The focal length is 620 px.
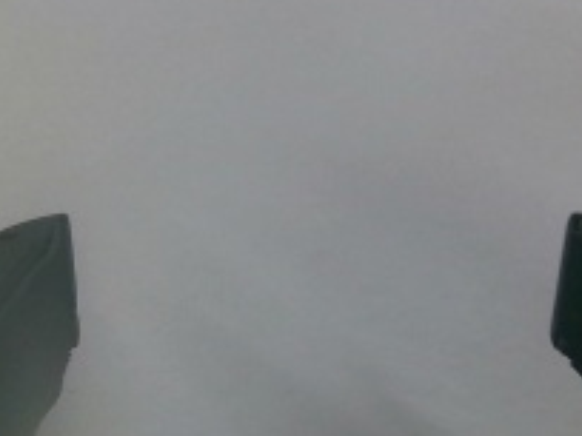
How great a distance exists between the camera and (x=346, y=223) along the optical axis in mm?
173

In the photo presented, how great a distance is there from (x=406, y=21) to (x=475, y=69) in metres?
0.035

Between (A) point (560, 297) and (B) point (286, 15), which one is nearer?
(A) point (560, 297)

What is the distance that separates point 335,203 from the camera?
177mm

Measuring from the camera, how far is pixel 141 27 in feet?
0.766

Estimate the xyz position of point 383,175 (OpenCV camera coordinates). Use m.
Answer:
(0.027, -0.013, 0.184)

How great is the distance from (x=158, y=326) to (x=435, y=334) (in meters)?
0.068

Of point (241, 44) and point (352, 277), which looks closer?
point (352, 277)

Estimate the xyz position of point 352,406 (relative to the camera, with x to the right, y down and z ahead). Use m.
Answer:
(0.014, 0.042, 0.141)

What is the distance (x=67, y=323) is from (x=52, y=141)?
11.9 cm

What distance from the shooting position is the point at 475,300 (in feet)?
0.516

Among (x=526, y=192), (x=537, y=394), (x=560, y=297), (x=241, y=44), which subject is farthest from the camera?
(x=241, y=44)

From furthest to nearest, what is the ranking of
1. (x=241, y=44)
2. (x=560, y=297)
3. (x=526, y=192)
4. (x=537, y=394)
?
(x=241, y=44) > (x=526, y=192) > (x=537, y=394) > (x=560, y=297)

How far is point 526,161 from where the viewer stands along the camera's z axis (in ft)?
0.612

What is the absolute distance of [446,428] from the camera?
137mm

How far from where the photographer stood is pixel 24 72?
0.218 meters

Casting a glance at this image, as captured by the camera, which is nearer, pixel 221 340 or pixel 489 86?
pixel 221 340

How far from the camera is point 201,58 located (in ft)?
0.722

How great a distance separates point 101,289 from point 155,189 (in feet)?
0.118

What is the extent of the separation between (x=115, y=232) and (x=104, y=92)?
0.203ft

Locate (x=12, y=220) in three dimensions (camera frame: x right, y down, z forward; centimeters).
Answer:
(-8.0, 0.1, 17.5)

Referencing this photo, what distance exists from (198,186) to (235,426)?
7.3cm

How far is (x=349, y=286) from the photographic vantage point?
0.160 m
